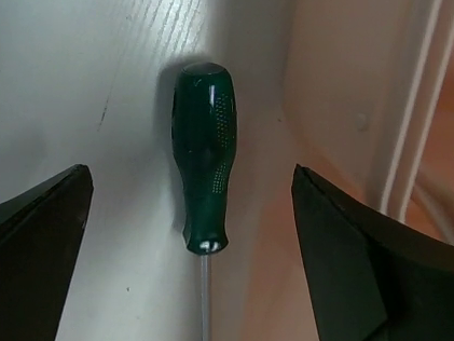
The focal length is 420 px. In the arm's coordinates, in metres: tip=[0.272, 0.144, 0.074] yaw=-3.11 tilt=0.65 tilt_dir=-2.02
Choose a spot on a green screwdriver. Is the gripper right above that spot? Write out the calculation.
Green screwdriver: at (204, 107)
Going straight down, the gripper lands at: (151, 120)
Error right in the picture ≈ 0.019 m
Error up in the picture ≈ 0.011 m
Picture right, in the arm's axes = (cos(yaw), sin(yaw)) = (cos(-3.11), sin(-3.11)) = (-1.000, -0.032)
Picture up, in the arm's axes = (-sin(yaw), cos(yaw)) = (0.032, -1.000)
Move = error right * picture right + error up * picture up = 0.019 * (-1.000, -0.032) + 0.011 * (0.032, -1.000) = (-0.019, -0.012) m
Target = tip + move = (0.272, 0.144) + (-0.019, -0.012) = (0.253, 0.132) m
Distance to move = sqrt((-0.019)^2 + (-0.012)^2) = 0.022 m
Lined up (within 0.02 m)? 0.022 >= 0.02, so no
